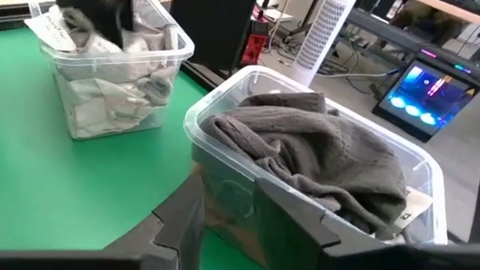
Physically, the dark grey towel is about 18.5 centimetres in length.
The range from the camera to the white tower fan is 189.1 centimetres.
